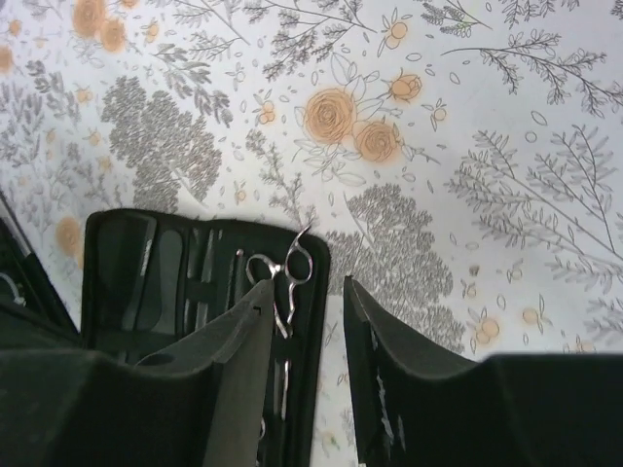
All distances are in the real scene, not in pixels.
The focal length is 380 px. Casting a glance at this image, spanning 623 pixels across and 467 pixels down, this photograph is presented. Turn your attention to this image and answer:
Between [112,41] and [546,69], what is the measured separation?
36.3cm

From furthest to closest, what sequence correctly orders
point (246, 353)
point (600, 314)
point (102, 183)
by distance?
point (102, 183) → point (600, 314) → point (246, 353)

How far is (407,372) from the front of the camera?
0.061 metres

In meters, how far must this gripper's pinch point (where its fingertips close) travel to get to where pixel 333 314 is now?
0.137

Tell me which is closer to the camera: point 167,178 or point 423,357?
point 423,357

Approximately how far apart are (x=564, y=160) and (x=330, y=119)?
0.149m

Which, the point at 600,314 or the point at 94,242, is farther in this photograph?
the point at 94,242

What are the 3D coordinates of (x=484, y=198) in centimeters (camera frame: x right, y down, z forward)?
(10.7, -2.4, 23.7)

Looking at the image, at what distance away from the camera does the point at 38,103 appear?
1.324 ft

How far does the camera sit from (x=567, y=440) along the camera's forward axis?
0.029 m

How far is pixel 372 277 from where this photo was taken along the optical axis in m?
0.267

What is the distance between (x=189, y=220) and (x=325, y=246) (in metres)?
0.118

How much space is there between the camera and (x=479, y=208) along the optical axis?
23.8 cm

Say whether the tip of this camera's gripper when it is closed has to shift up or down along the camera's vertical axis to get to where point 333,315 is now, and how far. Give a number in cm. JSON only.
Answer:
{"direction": "down", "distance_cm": 3.8}

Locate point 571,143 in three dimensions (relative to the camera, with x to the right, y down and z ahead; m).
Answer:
(0.149, -0.054, 0.217)

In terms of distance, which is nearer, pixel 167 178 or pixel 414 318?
pixel 414 318

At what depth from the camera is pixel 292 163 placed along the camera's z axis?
0.944 feet

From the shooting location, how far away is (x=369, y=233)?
267mm

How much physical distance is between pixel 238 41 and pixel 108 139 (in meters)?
0.162

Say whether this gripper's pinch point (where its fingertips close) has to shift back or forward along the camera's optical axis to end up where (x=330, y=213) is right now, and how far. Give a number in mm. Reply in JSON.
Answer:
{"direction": "forward", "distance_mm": 128}

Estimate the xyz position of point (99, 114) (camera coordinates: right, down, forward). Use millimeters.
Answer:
(-206, -120, 368)

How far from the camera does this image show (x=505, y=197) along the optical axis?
0.232 metres

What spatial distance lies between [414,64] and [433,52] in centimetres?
1.4

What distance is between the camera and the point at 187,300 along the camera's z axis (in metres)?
0.319

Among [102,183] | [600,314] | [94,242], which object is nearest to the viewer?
[600,314]

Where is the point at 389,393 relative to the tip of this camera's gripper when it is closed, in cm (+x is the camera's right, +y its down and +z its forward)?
(1.6, 1.0, -7.8)

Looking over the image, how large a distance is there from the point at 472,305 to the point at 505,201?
0.068 metres
